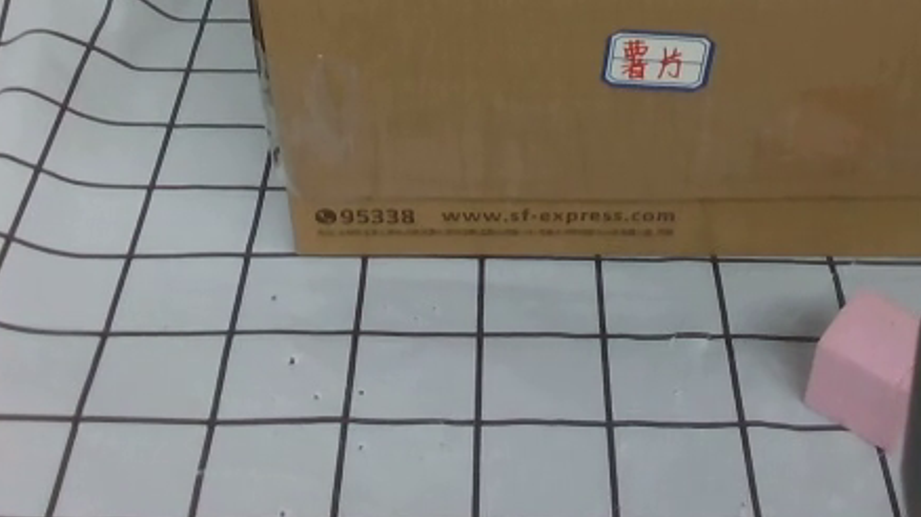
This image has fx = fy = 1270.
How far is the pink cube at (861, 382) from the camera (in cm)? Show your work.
Actual span ≈ 5.0 cm
Edge pixels: (851, 430), (880, 294)
Apparent span = √((880 - 851)² + (430 - 294)²) = 139 px
Depth = focal length · actual span / apparent span = 1270 · 5.0 / 139 = 45.7 cm
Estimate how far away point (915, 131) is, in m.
0.480
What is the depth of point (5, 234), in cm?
53.3
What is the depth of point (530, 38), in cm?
44.9
